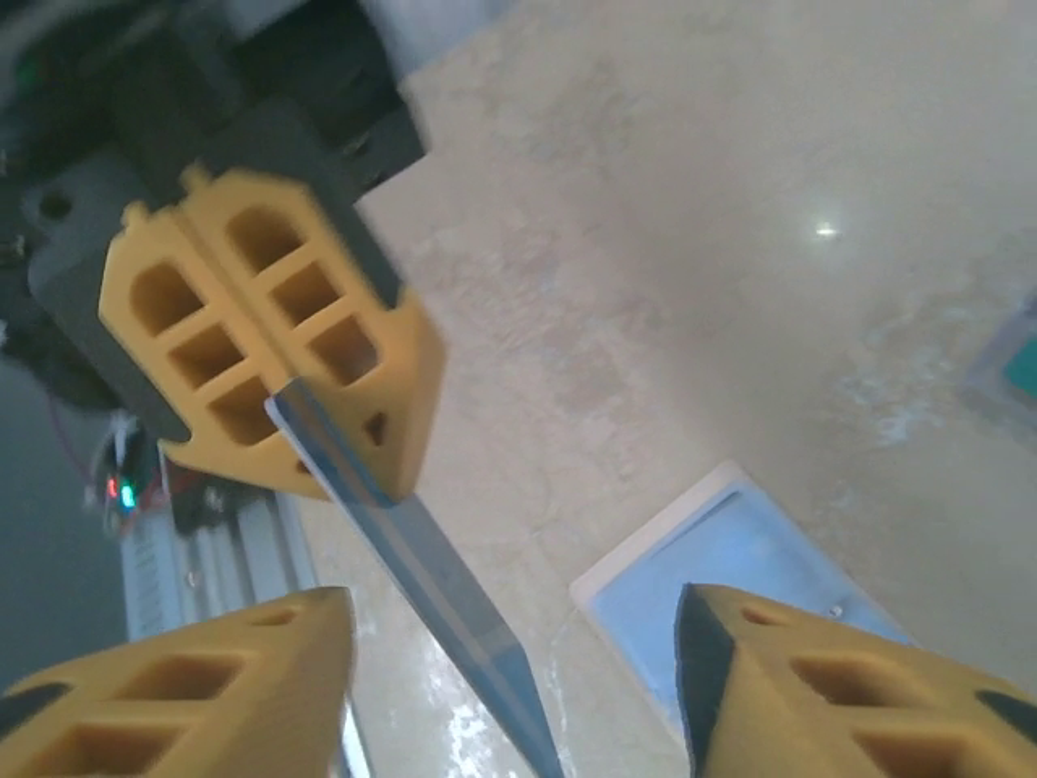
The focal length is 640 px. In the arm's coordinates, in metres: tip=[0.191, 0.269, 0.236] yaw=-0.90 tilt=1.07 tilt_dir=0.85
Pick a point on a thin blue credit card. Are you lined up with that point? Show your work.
Thin blue credit card: pixel (413, 559)
Where the gripper would land if it went straight down: (684, 736)
Offset right in the picture ≈ -0.022 m
Offset up in the picture ≈ 0.012 m
Picture right, in the arm's axes = (cos(yaw), sin(yaw)) = (cos(-0.90), sin(-0.90)) = (0.622, -0.783)
Picture up, in the arm's axes = (-sin(yaw), cos(yaw)) = (0.783, 0.622)
Move = offset right × picture right + offset up × picture up = -0.022 × (0.622, -0.783) + 0.012 × (0.783, 0.622) = (-0.004, 0.025) m
Target = tip + move = (0.191, 0.269) + (-0.004, 0.025) = (0.187, 0.294) m
Length of the move = √((-0.004)² + 0.025²) = 0.025 m
Lined up (within 0.02 m)? 0.025 ≥ 0.02, so no
